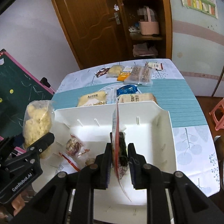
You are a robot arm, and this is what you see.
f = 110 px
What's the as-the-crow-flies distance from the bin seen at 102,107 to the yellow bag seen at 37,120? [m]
It's about 0.159 metres.
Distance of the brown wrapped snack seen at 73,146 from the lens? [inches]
Estimated at 10.6 inches.
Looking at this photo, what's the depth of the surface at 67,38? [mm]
1224 millimetres or so.
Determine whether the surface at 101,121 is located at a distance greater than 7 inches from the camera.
Yes
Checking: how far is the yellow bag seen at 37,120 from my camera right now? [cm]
It's about 13.5 centimetres away.
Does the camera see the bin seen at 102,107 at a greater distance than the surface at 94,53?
No
